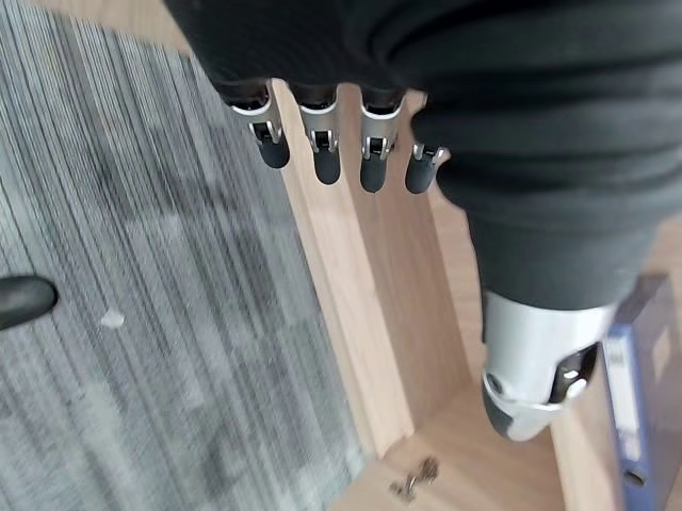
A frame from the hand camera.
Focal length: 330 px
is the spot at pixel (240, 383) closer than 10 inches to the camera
Nope
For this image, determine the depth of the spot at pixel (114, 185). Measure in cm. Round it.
Approx. 51 centimeters
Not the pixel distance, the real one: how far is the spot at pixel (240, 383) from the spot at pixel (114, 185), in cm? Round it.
Approx. 38 centimeters
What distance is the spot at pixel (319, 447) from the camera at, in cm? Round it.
Approx. 69 centimeters
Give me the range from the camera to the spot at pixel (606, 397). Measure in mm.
Approx. 423 millimeters
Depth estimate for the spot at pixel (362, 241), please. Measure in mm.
Approx. 700 millimeters
